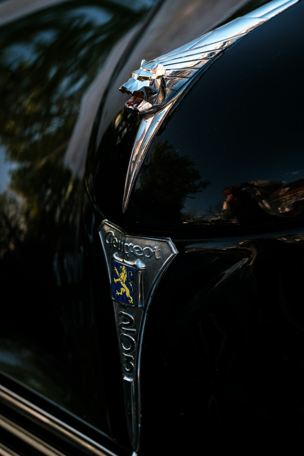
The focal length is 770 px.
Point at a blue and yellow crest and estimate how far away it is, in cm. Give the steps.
Location: (123, 283)
Edge pixels: (120, 262), (126, 303)
Apparent span = √((126 − 120)² + (303 − 262)²) = 41 px
True span ≈ 4.0 cm
Distance from the camera = focal length × true span / apparent span = 770 × 4.0 / 41 = 75.1 cm
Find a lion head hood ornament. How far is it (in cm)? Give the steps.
Location: (145, 86)
Edge pixels: (133, 110), (157, 63)
Apparent span = √((157 − 133)² + (110 − 63)²) = 53 px
True span ≈ 4.9 cm
Distance from the camera = focal length × true span / apparent span = 770 × 4.9 / 53 = 71.2 cm
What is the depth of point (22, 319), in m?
0.928
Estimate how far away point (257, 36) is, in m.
0.738
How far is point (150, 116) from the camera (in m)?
0.731
